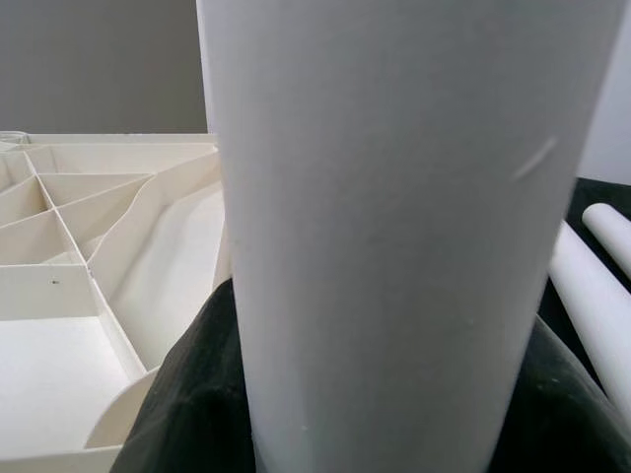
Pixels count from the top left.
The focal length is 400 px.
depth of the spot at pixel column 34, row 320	24 cm
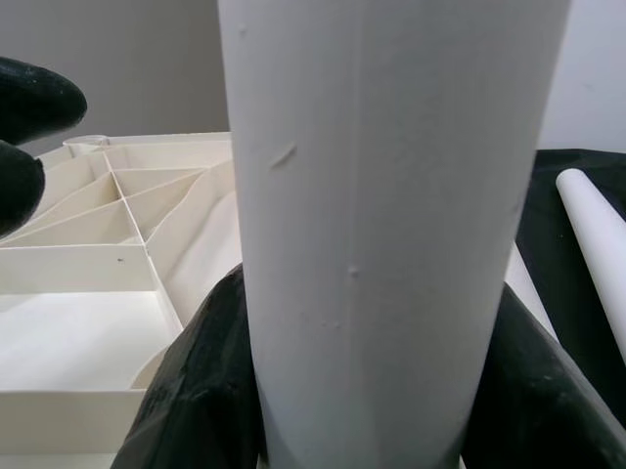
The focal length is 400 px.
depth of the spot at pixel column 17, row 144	14 cm
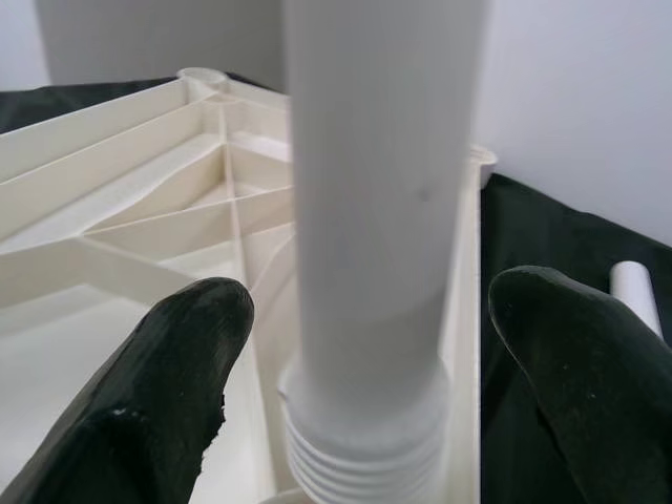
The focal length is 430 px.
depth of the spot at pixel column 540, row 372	8 cm
